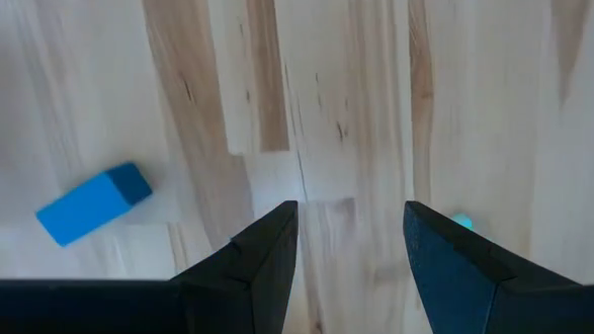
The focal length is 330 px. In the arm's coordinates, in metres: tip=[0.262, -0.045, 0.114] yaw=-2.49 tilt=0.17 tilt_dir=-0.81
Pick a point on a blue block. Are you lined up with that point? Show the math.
Blue block: pixel (93, 203)
Spot straight below the gripper: (345, 157)
Offset right in the image ≈ -0.163 m
Offset up in the image ≈ -0.024 m
Image right, in the arm's axes = (cos(yaw), sin(yaw)) = (cos(-2.49), sin(-2.49)) = (-0.795, -0.606)
Image up, in the arm's axes = (-sin(yaw), cos(yaw)) = (0.606, -0.795)
Move = offset right × image right + offset up × image up = -0.163 × (-0.795, -0.606) + (-0.024) × (0.606, -0.795) = (0.115, 0.118) m
New position = tip + move = (0.262, -0.045) + (0.115, 0.118) = (0.377, 0.073) m
Length of the move = √(0.115² + 0.118²) = 0.165 m
Lined up (within 0.02 m)? 0.165 ≥ 0.02, so no
